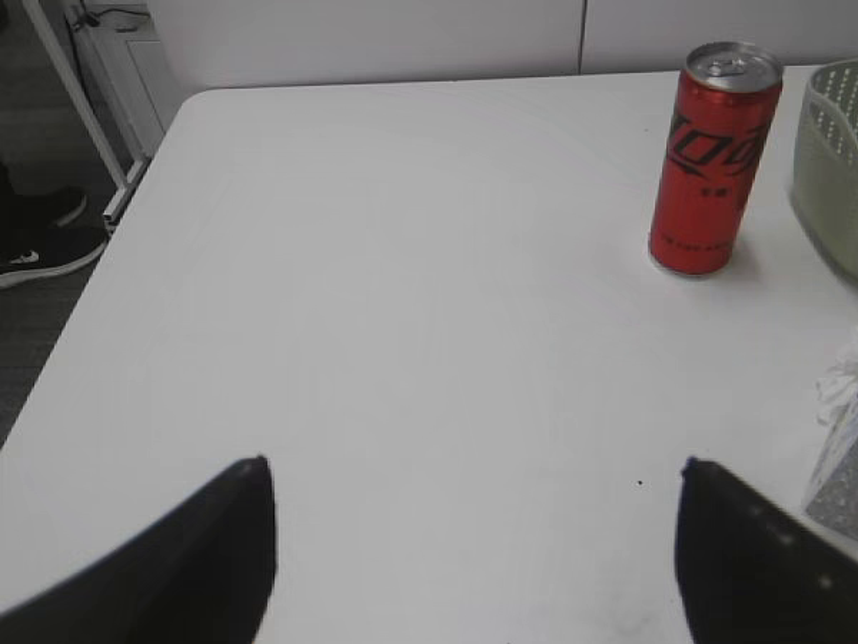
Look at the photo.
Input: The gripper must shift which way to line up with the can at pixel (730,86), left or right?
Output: right
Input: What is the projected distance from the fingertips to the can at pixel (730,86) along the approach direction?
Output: 32.8 cm
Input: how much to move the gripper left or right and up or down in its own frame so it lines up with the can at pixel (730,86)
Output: 15.2 cm right; 5.2 cm up
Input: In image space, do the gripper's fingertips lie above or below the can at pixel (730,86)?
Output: below
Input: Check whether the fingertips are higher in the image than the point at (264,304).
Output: no
